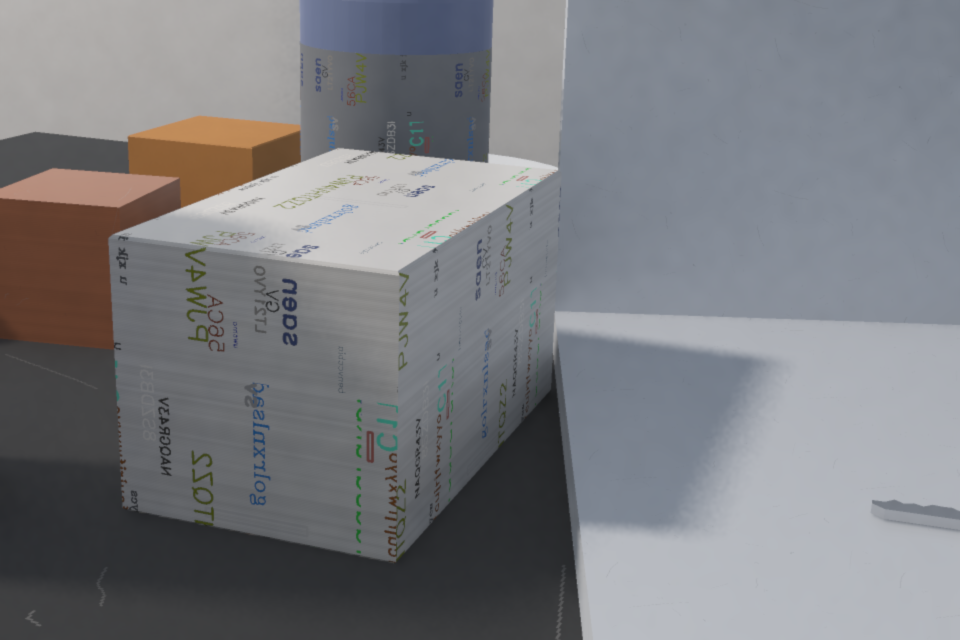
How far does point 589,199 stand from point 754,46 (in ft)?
0.240

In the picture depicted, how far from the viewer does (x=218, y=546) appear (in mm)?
331

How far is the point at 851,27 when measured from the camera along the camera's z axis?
44.5 cm

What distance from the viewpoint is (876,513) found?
325 mm

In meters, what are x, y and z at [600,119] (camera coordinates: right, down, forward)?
(0.040, -0.066, 0.455)

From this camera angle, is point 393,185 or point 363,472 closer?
point 363,472

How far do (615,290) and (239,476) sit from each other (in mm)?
182

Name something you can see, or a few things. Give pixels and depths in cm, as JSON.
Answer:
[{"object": "box", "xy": [333, 345], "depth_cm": 31.3}]

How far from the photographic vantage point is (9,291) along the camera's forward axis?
0.465m

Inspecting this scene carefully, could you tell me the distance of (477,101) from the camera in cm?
47.1

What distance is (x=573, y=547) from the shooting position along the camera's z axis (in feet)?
1.101

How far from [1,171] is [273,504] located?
46.4 cm

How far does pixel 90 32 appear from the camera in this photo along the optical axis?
2.634 m

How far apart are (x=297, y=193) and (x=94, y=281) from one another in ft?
0.383

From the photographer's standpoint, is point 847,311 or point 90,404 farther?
point 847,311

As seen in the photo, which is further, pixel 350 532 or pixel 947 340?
pixel 947 340

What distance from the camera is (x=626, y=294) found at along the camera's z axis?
1.553 feet

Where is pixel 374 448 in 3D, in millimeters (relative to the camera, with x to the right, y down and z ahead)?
(-24, 30, 317)
